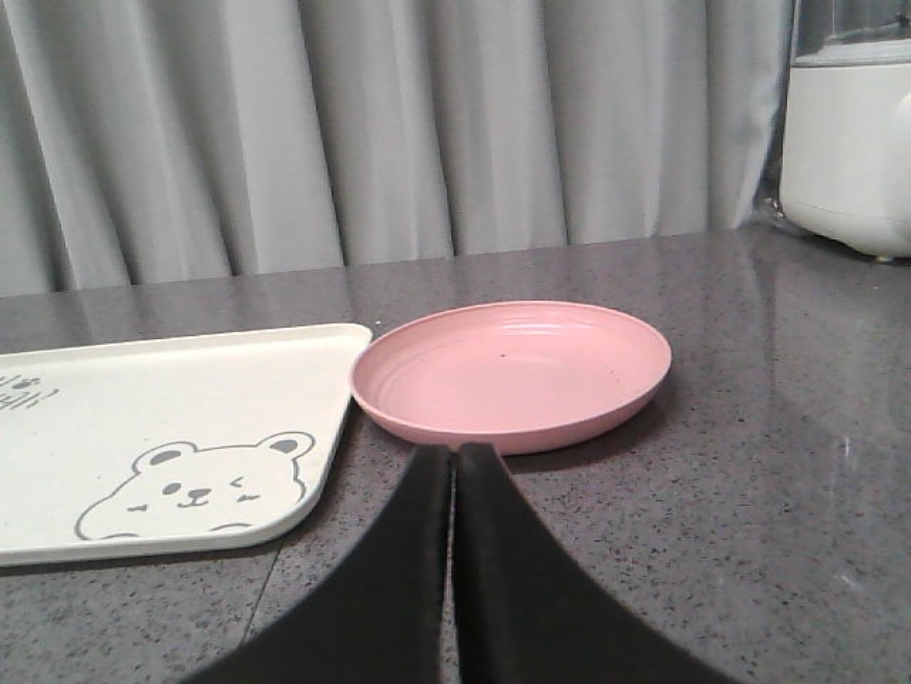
right or left: the tray @ <181, 442> position relative to gripper in the photo?
Left
Which item is farther from the fingertips of the robot's gripper, the pink plate @ <520, 376> or the bear drawing @ <185, 490>?
The pink plate
Quick check: if the gripper pushes 0.5 meters straight ahead, do the fingertips stop short of the tray @ <181, 442>? Return a boolean.
False
